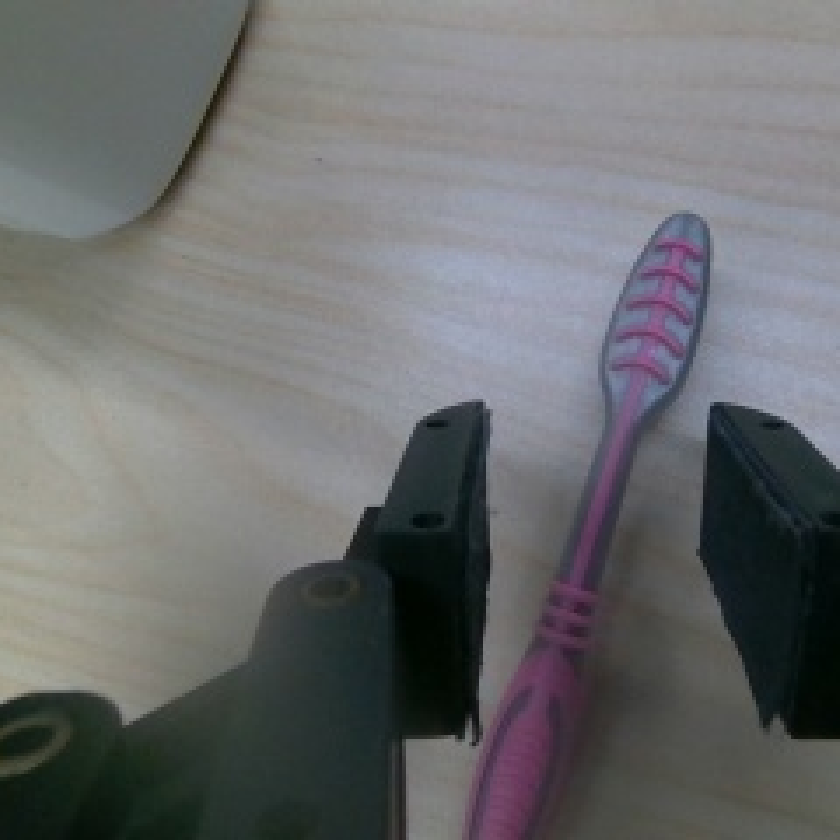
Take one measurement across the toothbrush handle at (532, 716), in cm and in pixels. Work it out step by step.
True size ≈ 1.1 cm
Endpoints: (503, 705), (571, 732)
Size in pixels = √((571 - 503)² + (732 - 705)²) = 73 px
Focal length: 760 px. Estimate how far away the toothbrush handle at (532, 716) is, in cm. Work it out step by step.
Distance = focal length · true size / size in pixels = 760 · 1.1 / 73 = 11.5 cm
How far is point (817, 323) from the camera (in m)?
0.12
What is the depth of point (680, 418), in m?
0.13
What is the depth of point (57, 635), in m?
0.14
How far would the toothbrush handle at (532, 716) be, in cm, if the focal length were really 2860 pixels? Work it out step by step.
Distance = focal length · true size / size in pixels = 2860 · 1.1 / 73 = 43.1 cm
